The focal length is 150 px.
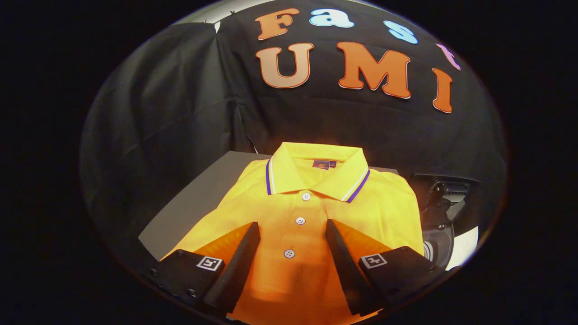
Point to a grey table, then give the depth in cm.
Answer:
(198, 203), 22.6 cm

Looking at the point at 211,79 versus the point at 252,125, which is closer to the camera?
the point at 211,79

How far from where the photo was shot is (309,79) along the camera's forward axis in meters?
0.65

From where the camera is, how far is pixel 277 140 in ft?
3.34

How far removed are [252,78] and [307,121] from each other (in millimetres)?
494

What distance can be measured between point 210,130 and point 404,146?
1175 millimetres

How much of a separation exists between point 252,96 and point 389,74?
0.84m

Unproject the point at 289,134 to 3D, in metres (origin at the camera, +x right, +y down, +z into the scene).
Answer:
(-0.021, -0.256, 0.941)

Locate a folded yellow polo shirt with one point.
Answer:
(311, 203)

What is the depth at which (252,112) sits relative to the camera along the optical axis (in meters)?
0.93

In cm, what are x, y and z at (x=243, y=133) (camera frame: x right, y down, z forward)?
(-35.8, -28.7, 99.9)

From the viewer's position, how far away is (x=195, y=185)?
10.67 inches

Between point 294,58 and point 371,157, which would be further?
point 371,157

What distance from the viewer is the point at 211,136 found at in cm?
82.9

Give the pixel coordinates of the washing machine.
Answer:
[440, 211]

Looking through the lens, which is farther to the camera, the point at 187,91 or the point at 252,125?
the point at 252,125

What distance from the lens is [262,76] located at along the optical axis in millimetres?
731

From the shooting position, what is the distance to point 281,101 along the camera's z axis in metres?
0.81

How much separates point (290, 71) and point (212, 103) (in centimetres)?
52.2

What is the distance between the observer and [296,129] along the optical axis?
898 millimetres
